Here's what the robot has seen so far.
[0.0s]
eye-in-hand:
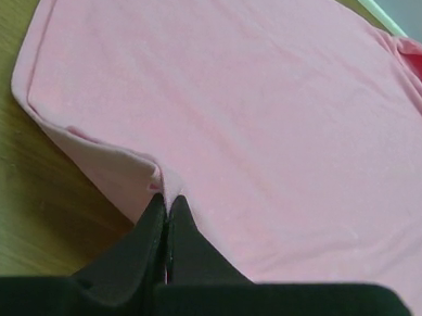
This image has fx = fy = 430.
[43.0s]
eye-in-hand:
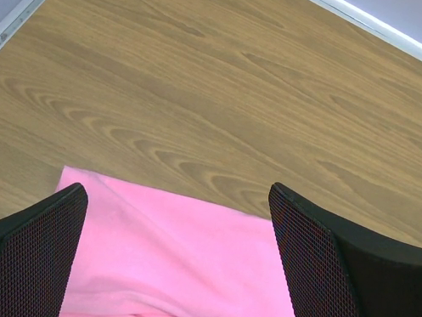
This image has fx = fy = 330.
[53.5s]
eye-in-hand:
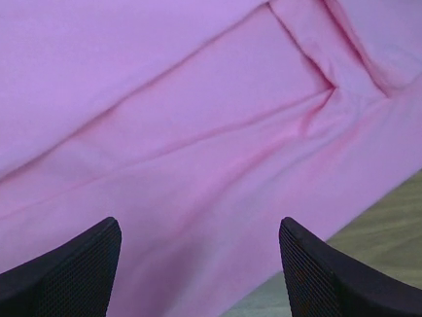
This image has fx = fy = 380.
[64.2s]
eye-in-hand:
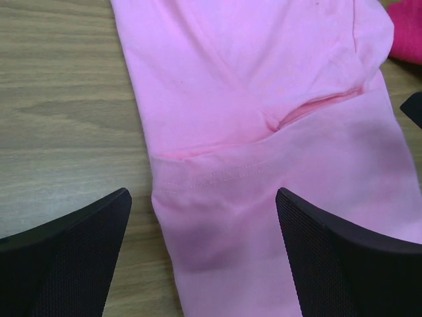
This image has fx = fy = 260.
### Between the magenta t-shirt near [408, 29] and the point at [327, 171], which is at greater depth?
the magenta t-shirt near [408, 29]

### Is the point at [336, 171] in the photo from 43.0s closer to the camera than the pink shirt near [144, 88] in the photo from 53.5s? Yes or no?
no

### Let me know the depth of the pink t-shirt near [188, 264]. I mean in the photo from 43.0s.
approximately 30.4 cm

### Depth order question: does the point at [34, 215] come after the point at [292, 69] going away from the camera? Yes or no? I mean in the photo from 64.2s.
no

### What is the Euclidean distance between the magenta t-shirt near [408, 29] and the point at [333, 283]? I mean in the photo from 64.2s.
approximately 30.4 cm

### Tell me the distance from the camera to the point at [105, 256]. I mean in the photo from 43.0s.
approximately 28.7 cm

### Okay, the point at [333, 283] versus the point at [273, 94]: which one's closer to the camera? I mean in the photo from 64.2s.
the point at [333, 283]

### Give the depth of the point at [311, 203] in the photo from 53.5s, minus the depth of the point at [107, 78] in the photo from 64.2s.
3.3 cm

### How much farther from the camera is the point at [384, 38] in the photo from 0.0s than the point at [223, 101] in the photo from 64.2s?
34.9 cm

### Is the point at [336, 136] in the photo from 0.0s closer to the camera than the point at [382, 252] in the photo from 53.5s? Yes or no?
no

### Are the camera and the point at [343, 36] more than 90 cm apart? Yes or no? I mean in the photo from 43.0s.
no

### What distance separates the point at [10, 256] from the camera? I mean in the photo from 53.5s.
approximately 17.7 cm

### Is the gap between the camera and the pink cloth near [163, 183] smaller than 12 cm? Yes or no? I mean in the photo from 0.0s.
no

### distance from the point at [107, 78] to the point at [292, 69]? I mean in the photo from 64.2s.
approximately 16.2 cm

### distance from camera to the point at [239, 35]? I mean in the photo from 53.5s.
approximately 23.5 cm

